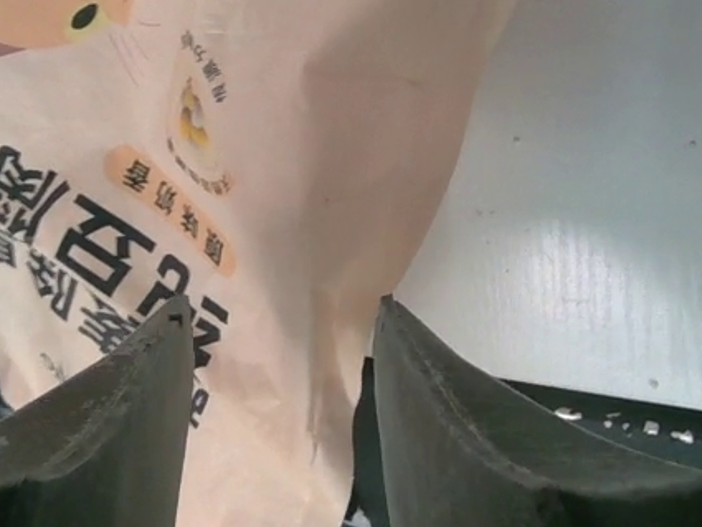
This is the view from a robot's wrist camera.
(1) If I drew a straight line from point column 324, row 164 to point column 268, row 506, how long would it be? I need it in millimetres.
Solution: Close to 91 millimetres.
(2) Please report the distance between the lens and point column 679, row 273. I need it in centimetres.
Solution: Roughly 15.8 centimetres.
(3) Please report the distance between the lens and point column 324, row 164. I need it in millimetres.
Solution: The depth is 139 millimetres.
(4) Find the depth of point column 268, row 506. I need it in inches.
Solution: About 7.1 inches from the camera.
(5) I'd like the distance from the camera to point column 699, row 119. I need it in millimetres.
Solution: Looks like 146 millimetres.
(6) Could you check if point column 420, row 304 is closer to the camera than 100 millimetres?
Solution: No.
